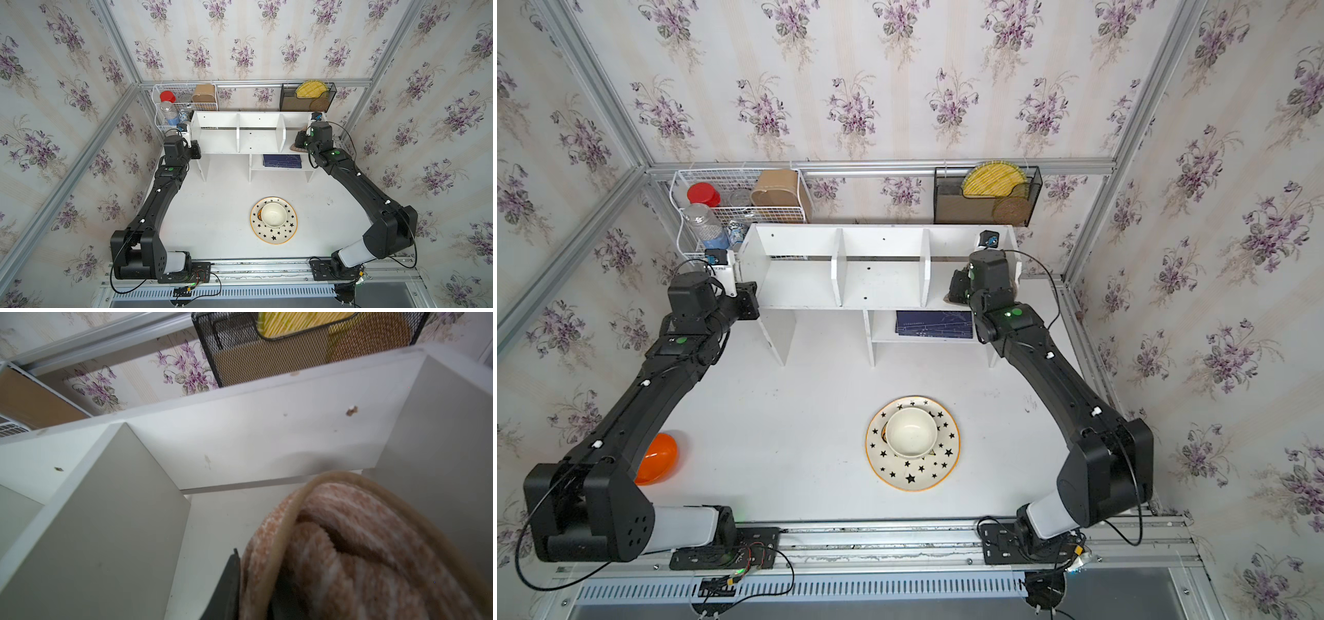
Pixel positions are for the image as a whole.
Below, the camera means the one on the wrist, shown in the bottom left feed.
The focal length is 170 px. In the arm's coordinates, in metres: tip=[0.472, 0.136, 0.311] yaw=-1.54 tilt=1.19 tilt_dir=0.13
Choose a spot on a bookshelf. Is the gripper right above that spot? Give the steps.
Bookshelf: at (267, 432)
Spot straight below the gripper: (248, 563)
Error right in the picture ≈ 0.017 m
Error up in the picture ≈ 0.075 m
Picture right, in the arm's axes = (cos(yaw), sin(yaw)) = (cos(-1.54), sin(-1.54)) = (0.031, -1.000)
Picture up, in the arm's axes = (-sin(yaw), cos(yaw)) = (1.000, 0.031)
Move = error right × picture right + error up × picture up = 0.017 × (0.031, -1.000) + 0.075 × (1.000, 0.031) = (0.076, -0.015) m
New position = tip + move = (0.472, 0.136) + (0.076, -0.015) = (0.548, 0.121) m
Distance to move = √(0.076² + (-0.015)²) = 0.077 m
Lined up (within 0.02 m)? 0.077 ≥ 0.02, so no
